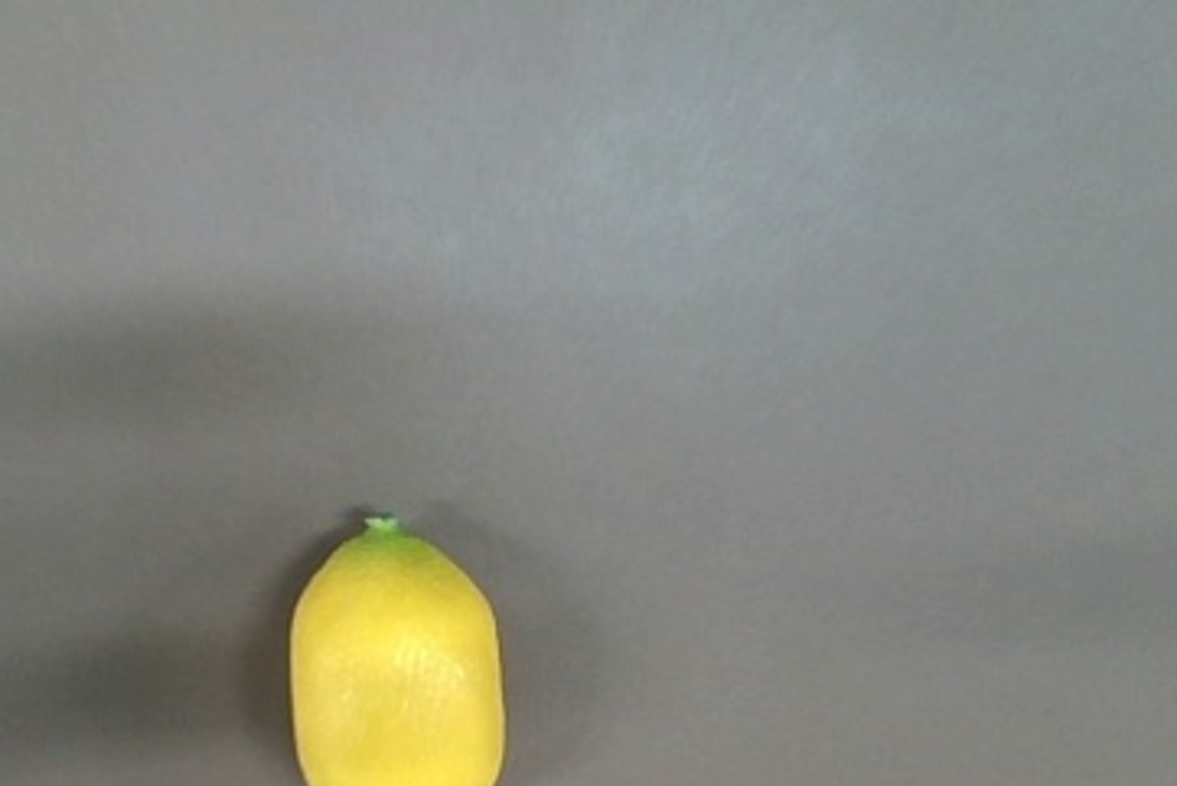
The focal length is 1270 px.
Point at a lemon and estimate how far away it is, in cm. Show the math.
Pixel: (399, 666)
Opposite edges: (291, 687), (499, 672)
Size in the image = √((499 − 291)² + (687 − 672)²) = 209 px
Physical size ≈ 5.6 cm
Depth = focal length × physical size ÷ size in the image = 1270 × 5.6 ÷ 209 = 34.0 cm
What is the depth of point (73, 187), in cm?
36.2
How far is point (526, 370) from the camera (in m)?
0.373
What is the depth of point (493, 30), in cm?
35.2
